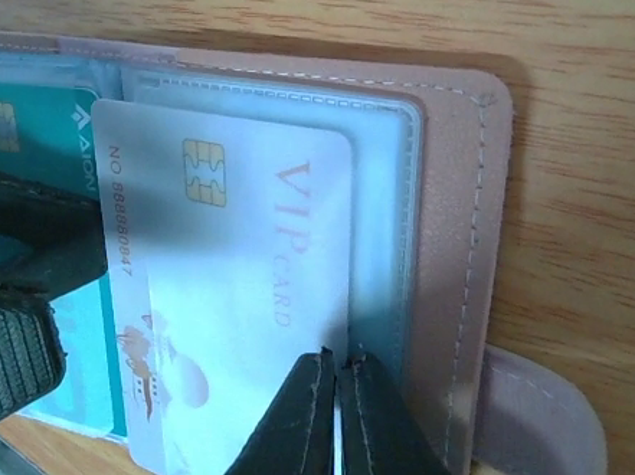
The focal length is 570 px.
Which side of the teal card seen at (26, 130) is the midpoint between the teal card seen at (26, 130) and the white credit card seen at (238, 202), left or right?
Right.
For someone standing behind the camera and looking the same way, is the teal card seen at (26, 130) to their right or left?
Left.
